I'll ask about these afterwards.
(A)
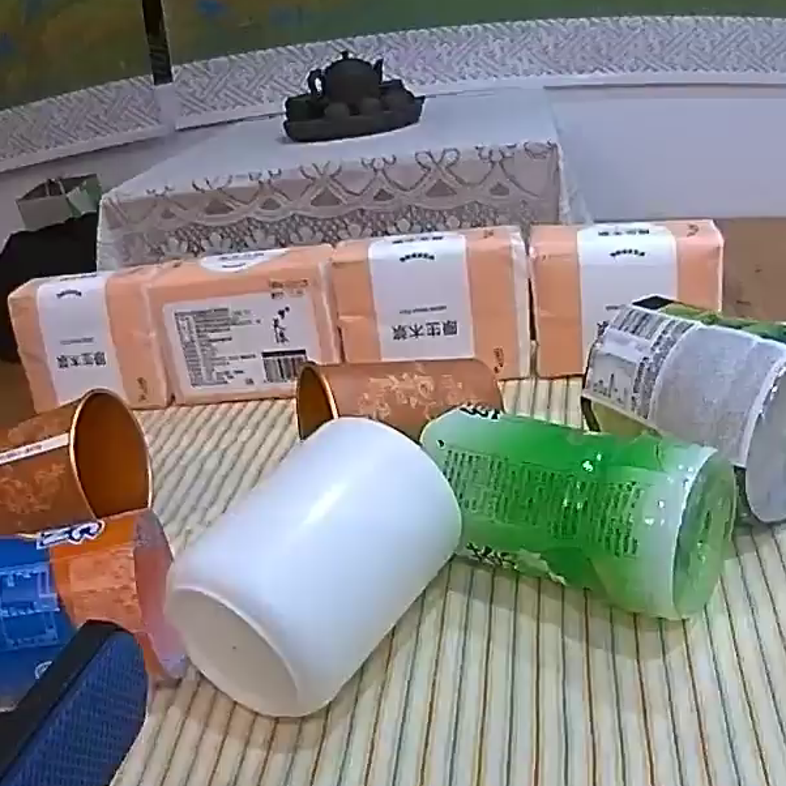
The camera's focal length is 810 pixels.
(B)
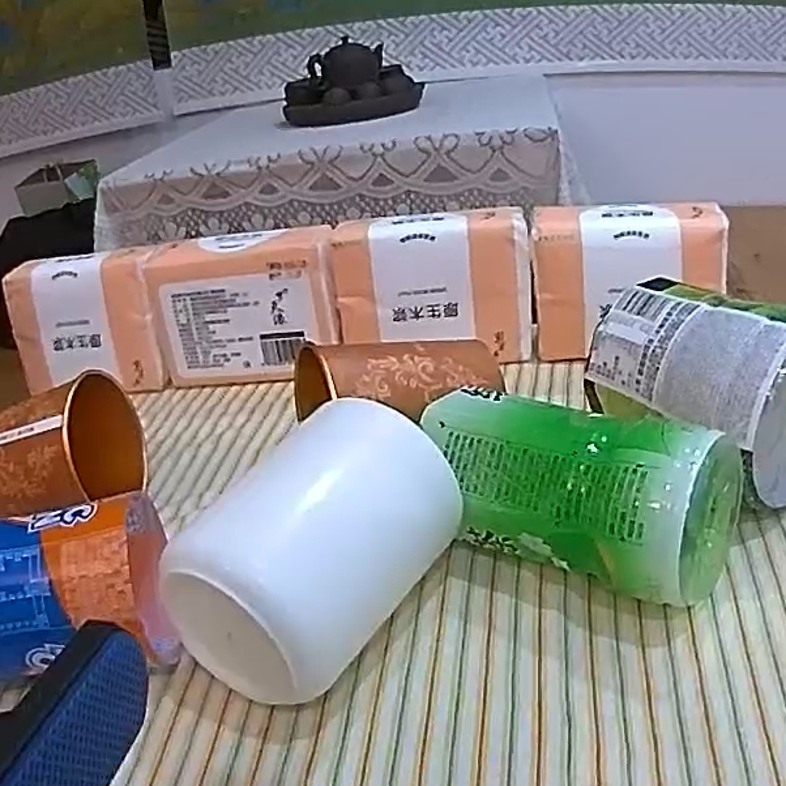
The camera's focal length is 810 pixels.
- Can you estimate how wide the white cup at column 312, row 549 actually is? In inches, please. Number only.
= 2.7
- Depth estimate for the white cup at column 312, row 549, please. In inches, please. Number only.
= 9.5
